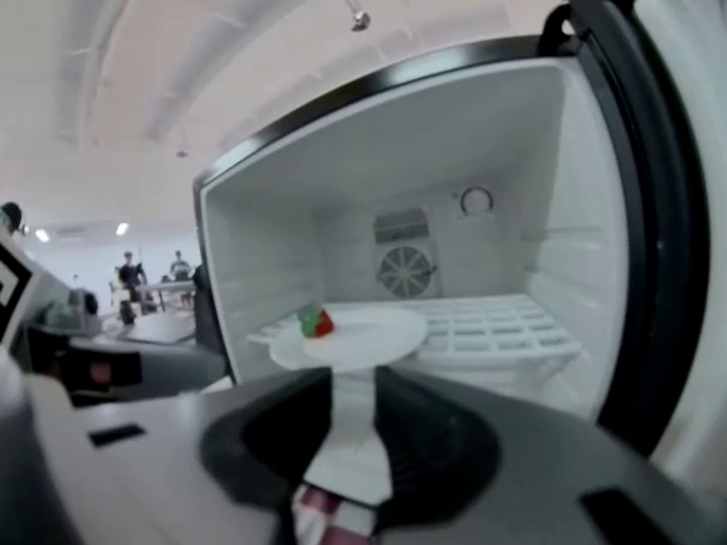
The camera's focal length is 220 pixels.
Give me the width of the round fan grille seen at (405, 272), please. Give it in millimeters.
approx. 84 mm
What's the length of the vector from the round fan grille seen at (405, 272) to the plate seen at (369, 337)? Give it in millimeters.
approx. 165 mm
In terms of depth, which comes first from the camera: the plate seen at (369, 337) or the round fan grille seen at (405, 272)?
the plate
